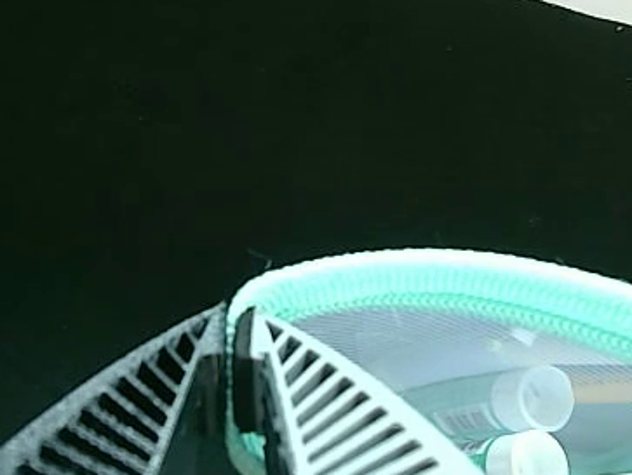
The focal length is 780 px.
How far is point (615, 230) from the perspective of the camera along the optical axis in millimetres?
446

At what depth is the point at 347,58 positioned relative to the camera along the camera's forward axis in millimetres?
476

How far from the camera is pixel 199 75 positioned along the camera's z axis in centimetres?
45.3

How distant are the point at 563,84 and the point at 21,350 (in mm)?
347

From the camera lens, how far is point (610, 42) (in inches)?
19.94

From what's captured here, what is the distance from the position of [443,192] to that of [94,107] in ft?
0.652

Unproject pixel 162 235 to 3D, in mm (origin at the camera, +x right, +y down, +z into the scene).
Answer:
(-79, -1, 406)

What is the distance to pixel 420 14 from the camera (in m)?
0.500

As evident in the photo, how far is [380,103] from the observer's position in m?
0.463

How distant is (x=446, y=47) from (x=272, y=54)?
0.361 ft

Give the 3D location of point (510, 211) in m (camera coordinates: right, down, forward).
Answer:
(0.109, -0.015, 0.443)

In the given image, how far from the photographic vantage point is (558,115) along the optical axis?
476 millimetres

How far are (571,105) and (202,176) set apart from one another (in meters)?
0.230

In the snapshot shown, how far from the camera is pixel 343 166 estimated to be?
1.439 feet

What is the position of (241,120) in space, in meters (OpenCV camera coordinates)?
(-0.042, -0.066, 0.442)

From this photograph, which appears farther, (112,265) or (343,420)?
(112,265)

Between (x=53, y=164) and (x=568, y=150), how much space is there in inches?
11.48

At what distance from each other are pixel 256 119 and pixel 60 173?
111mm

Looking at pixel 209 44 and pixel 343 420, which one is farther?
pixel 209 44

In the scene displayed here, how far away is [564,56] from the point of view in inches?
19.58
